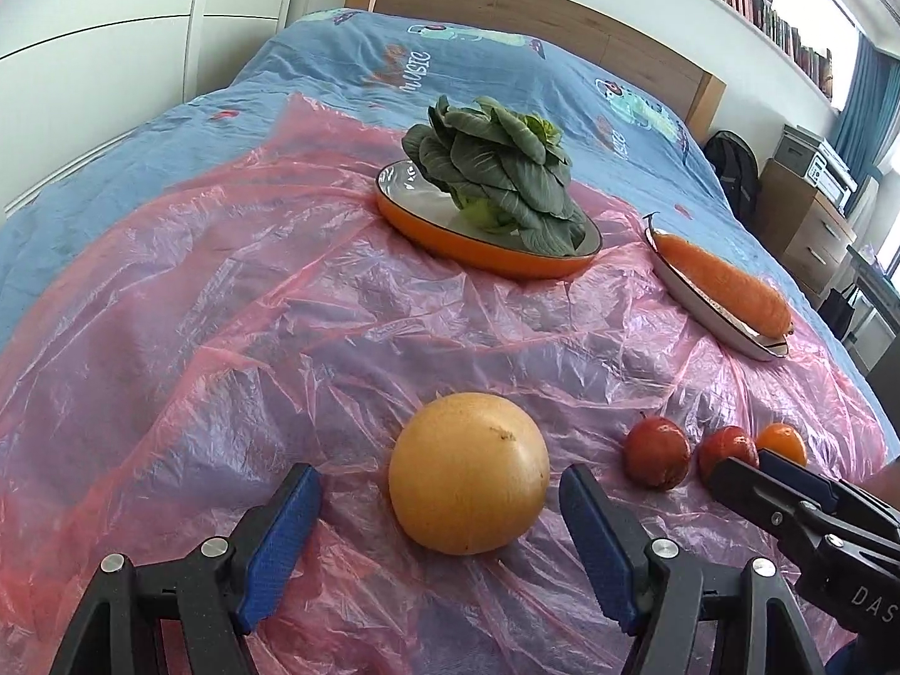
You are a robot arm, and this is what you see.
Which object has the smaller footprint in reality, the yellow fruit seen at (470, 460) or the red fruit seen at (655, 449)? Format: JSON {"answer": "red fruit"}
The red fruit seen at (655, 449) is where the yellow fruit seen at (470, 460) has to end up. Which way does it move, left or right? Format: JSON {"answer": "right"}
